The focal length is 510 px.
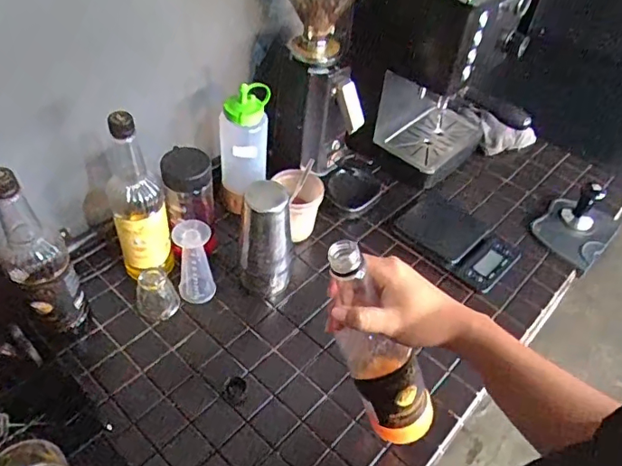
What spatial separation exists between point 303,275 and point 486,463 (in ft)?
3.352

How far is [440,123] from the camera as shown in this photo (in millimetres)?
1100

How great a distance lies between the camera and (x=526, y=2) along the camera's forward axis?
0.899 meters

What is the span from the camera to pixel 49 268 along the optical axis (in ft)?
2.094

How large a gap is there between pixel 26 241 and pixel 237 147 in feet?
1.103

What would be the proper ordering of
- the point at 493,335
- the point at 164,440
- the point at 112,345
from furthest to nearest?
the point at 112,345
the point at 164,440
the point at 493,335

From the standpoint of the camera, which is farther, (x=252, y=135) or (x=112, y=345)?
(x=252, y=135)

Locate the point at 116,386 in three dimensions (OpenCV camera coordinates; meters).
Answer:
(-0.259, 0.204, 0.683)

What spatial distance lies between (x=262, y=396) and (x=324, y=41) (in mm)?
549

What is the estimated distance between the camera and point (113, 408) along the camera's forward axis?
654mm

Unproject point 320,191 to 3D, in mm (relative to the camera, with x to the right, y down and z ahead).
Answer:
(16, -70, 858)

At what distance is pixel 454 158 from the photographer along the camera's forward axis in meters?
1.086

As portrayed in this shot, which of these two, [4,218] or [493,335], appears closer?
[493,335]

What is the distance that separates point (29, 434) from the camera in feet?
1.907

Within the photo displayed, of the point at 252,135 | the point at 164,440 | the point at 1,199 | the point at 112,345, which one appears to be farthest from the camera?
the point at 252,135

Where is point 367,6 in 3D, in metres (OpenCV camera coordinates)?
(0.106, -0.424, 0.961)

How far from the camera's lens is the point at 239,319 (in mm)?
777

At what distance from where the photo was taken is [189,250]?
2.381ft

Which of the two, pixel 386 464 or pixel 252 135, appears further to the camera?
pixel 252 135

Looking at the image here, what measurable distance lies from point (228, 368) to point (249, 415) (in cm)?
7.5

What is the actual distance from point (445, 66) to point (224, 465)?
818 mm

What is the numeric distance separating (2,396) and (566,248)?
0.914 metres

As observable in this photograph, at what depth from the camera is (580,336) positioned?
76.83 inches
